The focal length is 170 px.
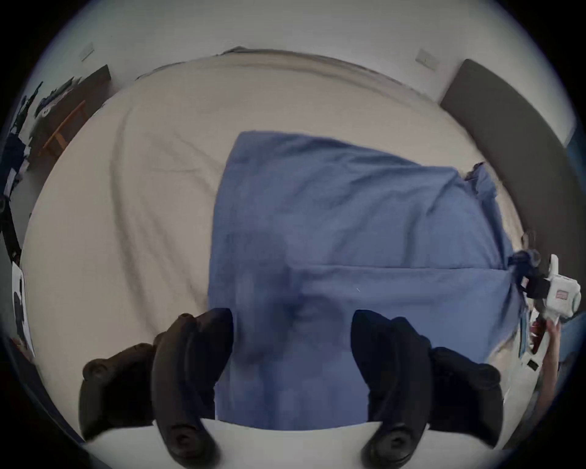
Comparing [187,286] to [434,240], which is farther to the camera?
[434,240]

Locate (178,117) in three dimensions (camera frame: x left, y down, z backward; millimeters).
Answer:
(201, -206, -213)

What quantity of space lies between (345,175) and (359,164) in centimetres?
3.4

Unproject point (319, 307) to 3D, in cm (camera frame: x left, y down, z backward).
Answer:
(-2.1, 5.8, -13.1)

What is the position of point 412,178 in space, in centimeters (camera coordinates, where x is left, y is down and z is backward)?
(-18.2, -8.7, -21.6)

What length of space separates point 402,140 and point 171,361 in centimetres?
40.9

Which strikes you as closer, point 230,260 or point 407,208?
point 230,260

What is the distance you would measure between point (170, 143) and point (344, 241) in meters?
0.263

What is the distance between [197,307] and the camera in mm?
118

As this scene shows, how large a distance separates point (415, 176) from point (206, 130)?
0.323 metres

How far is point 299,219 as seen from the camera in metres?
0.160

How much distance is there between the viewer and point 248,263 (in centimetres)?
13.8

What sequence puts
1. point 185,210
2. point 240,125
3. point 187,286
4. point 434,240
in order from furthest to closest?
point 240,125 > point 434,240 > point 185,210 > point 187,286

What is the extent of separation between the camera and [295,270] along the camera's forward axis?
14.0 centimetres

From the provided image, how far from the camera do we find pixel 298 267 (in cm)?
14.1

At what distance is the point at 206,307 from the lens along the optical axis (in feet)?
0.390

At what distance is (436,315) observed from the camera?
0.450 ft

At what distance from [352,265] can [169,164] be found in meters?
0.238

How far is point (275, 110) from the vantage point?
23.6 cm

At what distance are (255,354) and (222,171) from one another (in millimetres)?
178

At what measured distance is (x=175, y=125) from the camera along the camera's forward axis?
203mm

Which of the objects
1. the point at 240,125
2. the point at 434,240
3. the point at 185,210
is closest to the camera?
the point at 185,210

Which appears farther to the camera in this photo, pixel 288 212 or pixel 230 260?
pixel 288 212
